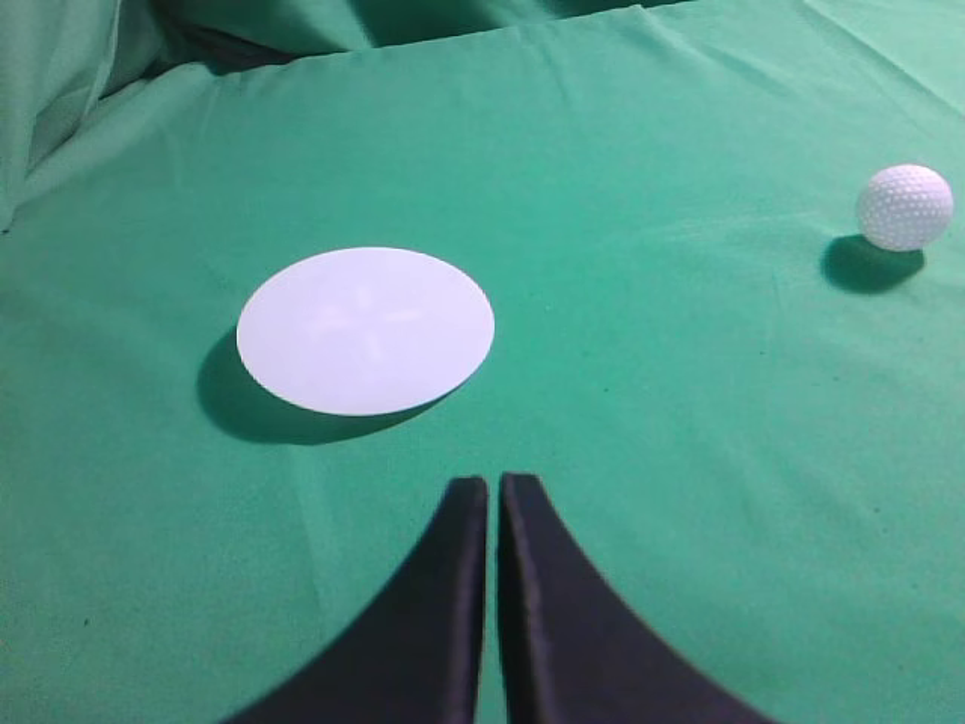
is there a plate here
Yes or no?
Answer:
yes
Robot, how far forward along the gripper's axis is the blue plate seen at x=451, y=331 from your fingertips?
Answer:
I don't see the blue plate anywhere in the frame.
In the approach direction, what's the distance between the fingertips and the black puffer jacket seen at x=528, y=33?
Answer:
I don't see any black puffer jacket in this image.
